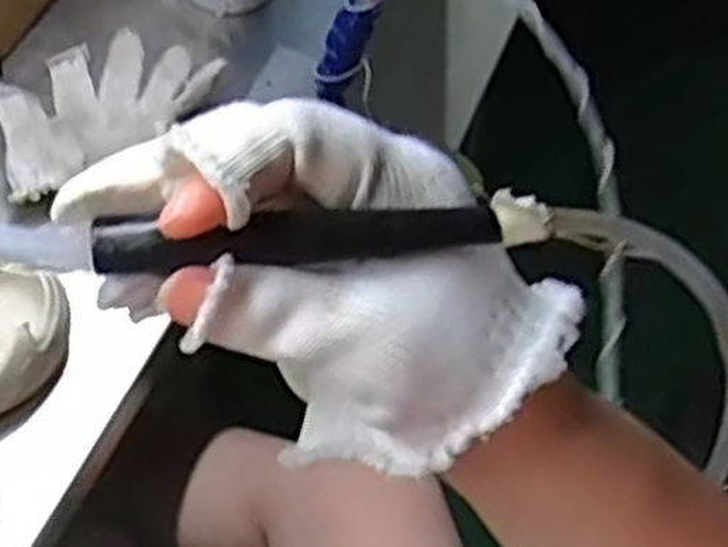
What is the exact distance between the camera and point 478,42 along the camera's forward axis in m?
1.102

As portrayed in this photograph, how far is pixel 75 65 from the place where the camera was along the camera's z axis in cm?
73.2

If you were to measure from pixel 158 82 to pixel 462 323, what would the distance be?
21.04 inches

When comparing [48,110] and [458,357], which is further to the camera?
[48,110]

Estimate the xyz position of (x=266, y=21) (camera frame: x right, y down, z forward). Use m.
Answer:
(-0.081, -0.205, 0.830)

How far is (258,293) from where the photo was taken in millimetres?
250

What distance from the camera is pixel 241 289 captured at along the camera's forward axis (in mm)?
250

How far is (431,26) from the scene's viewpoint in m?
1.130

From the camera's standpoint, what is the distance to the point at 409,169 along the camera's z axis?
0.269 meters

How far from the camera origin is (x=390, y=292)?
0.260 m

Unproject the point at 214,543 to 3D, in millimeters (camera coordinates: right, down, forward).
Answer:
(-106, 188, 722)

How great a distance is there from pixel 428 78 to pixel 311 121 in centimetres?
94.2

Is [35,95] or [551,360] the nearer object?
[551,360]

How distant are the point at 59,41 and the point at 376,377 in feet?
1.911

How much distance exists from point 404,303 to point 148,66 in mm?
558

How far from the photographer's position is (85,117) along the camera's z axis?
70.9 centimetres

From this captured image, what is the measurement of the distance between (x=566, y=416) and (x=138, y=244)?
0.128 m

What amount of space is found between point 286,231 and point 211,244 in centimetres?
1.8

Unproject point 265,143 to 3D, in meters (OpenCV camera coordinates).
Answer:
(-0.024, -0.032, 0.246)

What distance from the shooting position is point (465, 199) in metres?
0.269
